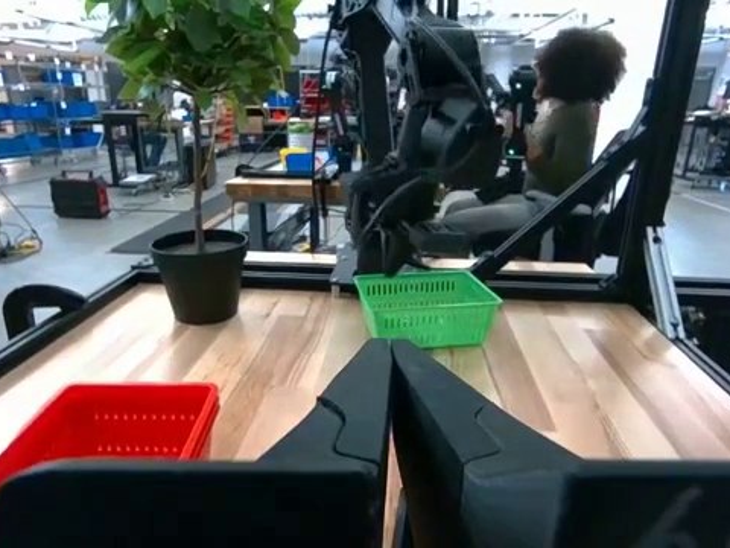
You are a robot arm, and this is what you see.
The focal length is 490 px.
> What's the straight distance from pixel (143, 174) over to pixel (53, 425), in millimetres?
5146 mm
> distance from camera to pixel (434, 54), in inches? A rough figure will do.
22 in
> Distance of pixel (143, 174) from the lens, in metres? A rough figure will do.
4.94 m
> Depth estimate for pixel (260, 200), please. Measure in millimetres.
1734 mm
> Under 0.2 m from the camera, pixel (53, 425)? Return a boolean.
False
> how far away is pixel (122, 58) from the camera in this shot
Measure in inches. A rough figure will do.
20 in
